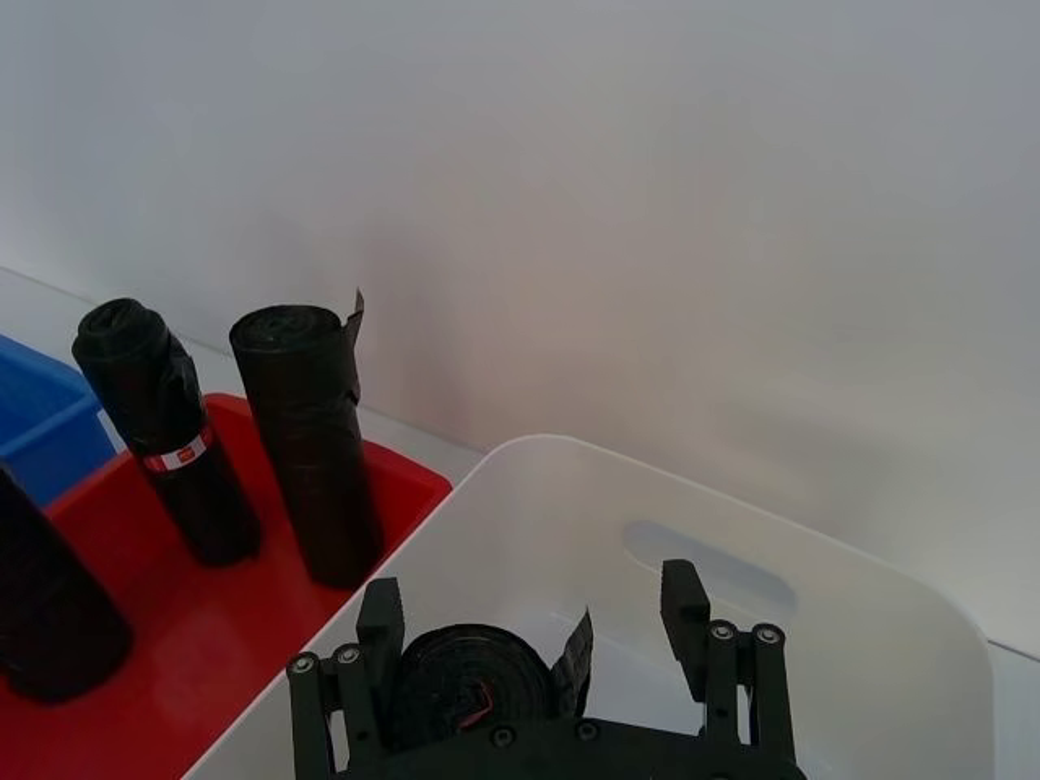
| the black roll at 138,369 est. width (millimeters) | 38 |
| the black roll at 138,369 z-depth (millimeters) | 280 |
